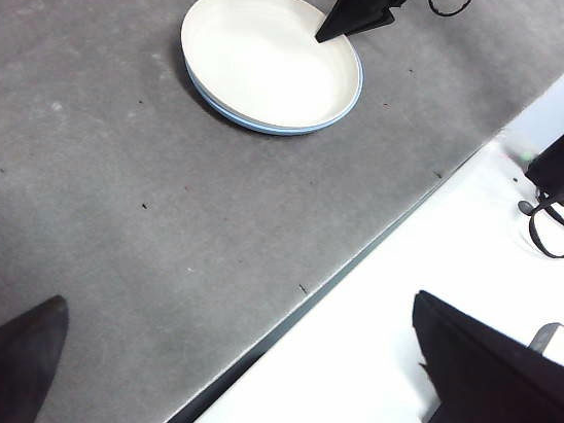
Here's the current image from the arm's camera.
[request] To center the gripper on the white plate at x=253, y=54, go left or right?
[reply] Right
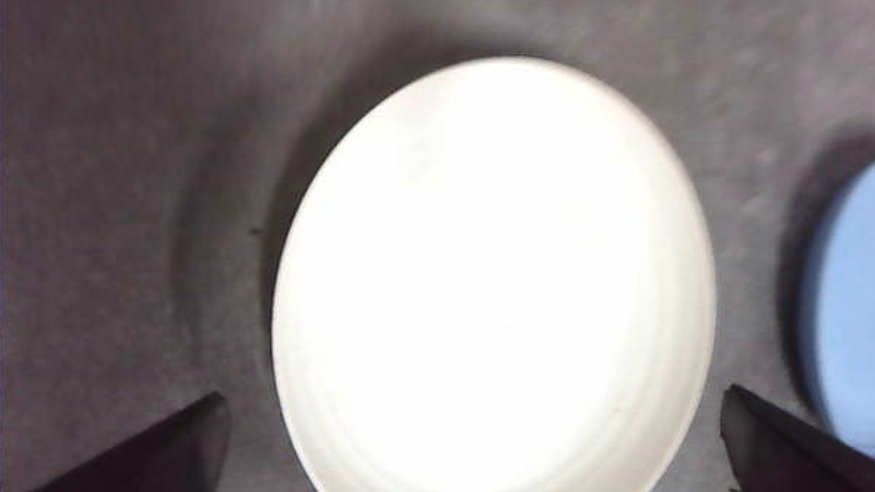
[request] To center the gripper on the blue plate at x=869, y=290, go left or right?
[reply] Right
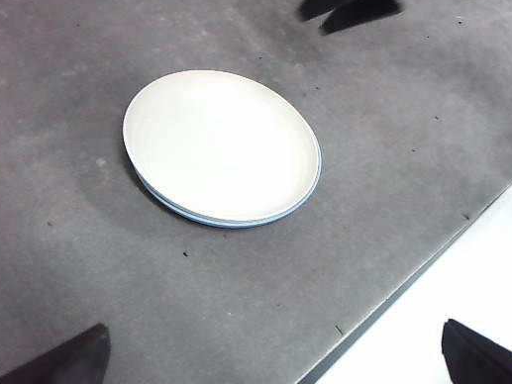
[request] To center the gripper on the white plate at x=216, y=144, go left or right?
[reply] Left
